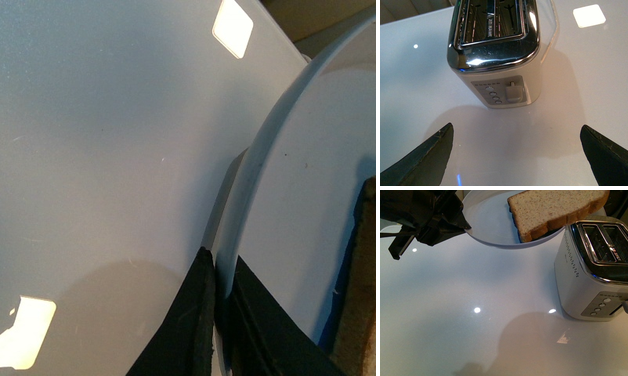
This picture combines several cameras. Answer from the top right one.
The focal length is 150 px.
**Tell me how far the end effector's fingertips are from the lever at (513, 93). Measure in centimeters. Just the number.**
15.6

